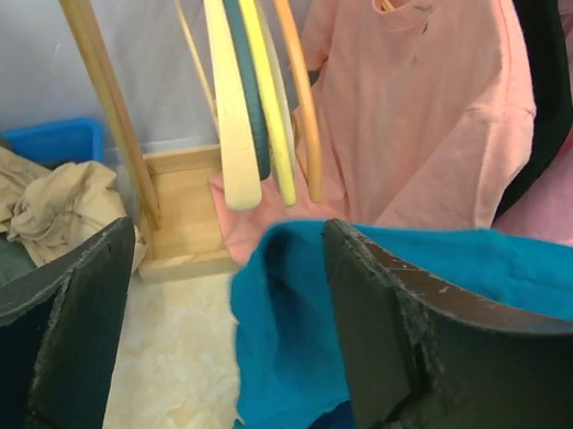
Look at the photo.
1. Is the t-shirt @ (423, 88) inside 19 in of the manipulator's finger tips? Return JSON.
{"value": true}
